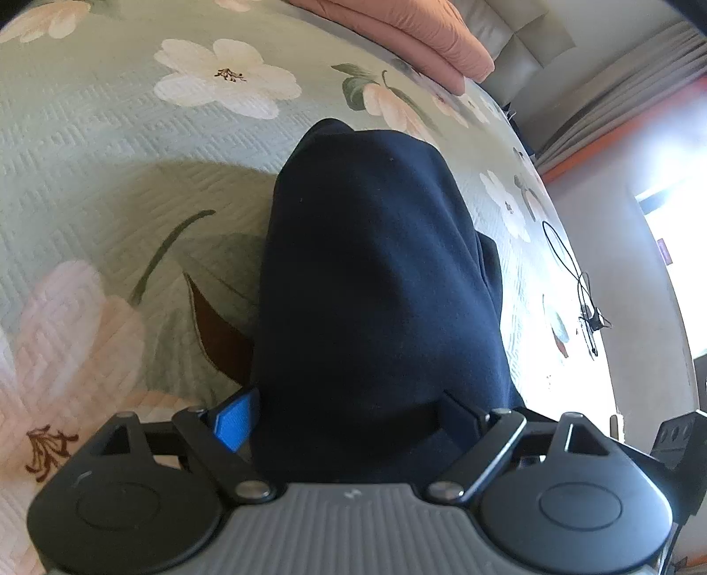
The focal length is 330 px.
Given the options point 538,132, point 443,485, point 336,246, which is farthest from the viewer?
point 538,132

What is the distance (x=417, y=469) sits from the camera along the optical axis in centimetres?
13.6

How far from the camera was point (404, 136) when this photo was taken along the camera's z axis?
24.0 cm

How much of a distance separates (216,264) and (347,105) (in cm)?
34.4

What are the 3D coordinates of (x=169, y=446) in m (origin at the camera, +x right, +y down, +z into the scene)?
(-0.056, 0.041, 0.083)

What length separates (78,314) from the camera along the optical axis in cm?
14.7

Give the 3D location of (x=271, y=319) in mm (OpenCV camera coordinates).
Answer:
(-43, 4, 173)

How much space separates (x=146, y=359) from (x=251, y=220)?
0.136m

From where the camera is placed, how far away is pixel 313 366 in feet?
0.511

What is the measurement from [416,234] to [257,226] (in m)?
0.129

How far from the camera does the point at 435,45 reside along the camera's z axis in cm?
64.8

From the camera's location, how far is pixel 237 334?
0.209 metres

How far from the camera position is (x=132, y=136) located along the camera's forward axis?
201 mm

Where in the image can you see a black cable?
(579,283)

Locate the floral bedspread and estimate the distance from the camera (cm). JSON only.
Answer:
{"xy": [110, 168], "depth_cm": 18.3}

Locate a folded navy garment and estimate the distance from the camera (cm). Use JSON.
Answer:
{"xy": [379, 274], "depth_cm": 17.0}

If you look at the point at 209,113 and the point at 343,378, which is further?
the point at 209,113

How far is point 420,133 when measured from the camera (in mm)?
519

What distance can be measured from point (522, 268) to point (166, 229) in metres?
0.588

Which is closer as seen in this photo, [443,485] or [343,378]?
[443,485]

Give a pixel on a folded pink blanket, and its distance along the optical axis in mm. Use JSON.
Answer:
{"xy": [410, 31], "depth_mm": 604}
